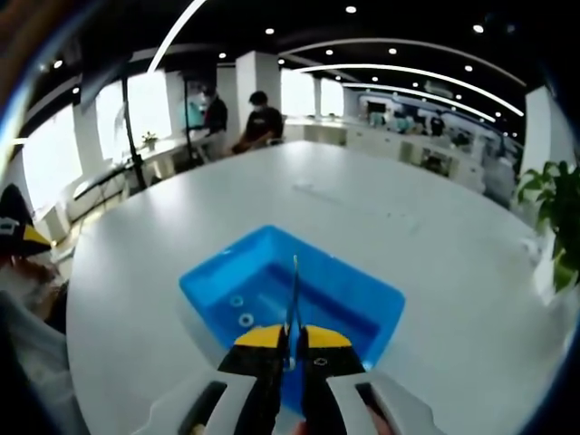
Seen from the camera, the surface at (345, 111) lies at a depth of 479.0 cm.
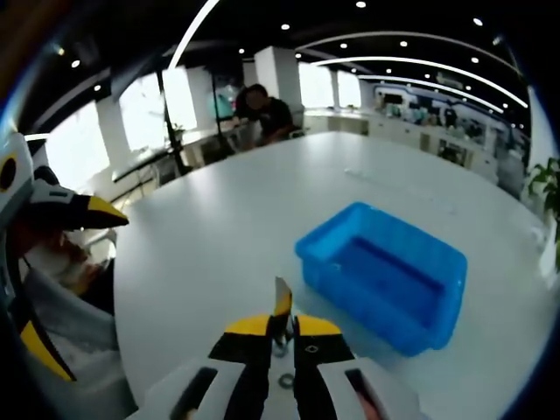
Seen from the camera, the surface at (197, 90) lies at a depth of 288.5 cm.
